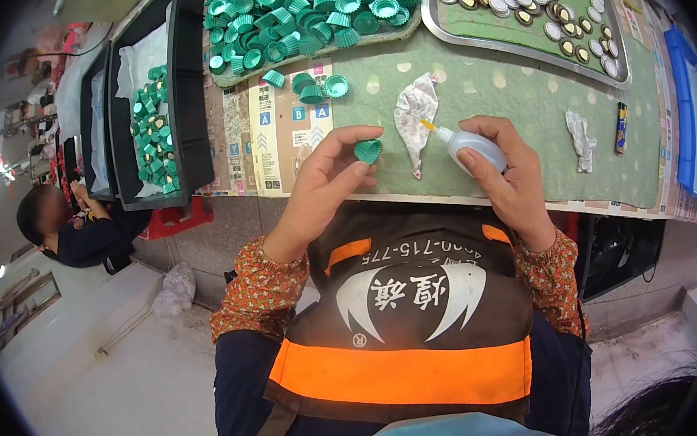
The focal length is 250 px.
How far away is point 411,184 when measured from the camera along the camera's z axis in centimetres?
32.2

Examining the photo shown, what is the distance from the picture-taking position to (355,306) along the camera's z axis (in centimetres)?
25.4

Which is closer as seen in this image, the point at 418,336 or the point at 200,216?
the point at 418,336

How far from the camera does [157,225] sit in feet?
3.40

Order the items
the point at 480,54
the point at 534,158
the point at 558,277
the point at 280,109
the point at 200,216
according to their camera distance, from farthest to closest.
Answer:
the point at 200,216, the point at 280,109, the point at 480,54, the point at 558,277, the point at 534,158

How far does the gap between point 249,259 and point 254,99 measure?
0.797ft

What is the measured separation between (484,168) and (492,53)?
17.0cm

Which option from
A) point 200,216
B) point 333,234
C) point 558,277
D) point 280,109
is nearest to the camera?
point 558,277

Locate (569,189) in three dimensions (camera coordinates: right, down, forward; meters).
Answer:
(0.316, -0.039, 0.252)

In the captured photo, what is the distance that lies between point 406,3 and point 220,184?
41.6 cm

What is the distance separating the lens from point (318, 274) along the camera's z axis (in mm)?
499

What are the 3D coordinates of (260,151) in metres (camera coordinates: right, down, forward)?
(-0.138, -0.104, 0.366)

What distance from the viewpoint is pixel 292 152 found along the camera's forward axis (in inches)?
13.87

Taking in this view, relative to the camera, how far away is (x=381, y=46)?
0.872ft

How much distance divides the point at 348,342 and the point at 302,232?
125 mm

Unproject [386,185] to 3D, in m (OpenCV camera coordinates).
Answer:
(0.051, -0.043, 0.332)

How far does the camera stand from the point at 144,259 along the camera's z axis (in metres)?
2.00

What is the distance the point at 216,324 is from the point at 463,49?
521 millimetres

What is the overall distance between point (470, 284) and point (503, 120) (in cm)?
16.2

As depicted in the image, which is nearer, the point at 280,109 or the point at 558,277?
the point at 558,277

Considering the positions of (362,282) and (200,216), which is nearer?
(362,282)

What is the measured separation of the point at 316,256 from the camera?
1.685ft

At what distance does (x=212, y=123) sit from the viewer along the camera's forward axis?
37.8 cm
